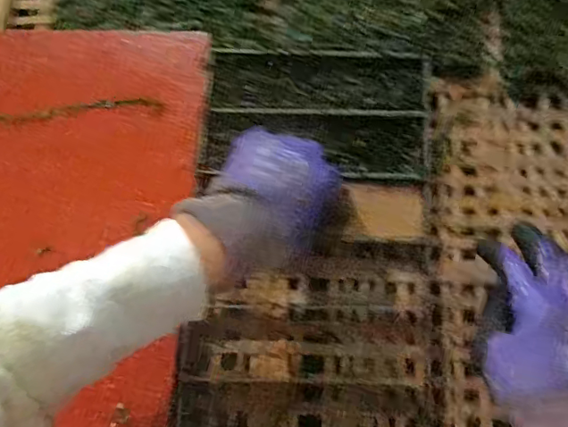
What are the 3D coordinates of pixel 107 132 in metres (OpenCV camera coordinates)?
(-0.155, -0.071, 0.460)

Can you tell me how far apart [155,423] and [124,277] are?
17.7cm

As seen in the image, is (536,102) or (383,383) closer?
(383,383)

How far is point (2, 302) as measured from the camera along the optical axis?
26.9 cm

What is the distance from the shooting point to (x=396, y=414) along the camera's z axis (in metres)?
0.414

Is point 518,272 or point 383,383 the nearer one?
point 518,272

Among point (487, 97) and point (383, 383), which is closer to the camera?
point (383, 383)

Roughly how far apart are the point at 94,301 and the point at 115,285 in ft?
0.045

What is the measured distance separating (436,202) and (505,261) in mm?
113

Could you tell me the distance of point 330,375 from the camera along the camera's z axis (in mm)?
426

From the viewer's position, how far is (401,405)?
1.365ft

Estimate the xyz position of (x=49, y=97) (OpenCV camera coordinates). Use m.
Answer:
(-0.212, -0.105, 0.479)

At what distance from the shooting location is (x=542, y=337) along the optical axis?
31.7 centimetres

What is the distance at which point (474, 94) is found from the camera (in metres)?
0.483

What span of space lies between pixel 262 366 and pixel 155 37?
0.322 meters

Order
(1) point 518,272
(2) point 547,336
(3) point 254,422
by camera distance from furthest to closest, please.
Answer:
(3) point 254,422 → (1) point 518,272 → (2) point 547,336

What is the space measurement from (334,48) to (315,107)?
0.066 m

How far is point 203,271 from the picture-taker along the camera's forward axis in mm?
307

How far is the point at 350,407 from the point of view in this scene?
41.9 centimetres

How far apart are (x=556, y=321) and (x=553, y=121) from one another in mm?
234

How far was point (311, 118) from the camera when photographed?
457 mm

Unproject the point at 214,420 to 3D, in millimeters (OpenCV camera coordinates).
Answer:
(-56, 169, 412)

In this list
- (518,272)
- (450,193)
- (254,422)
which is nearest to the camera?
(518,272)
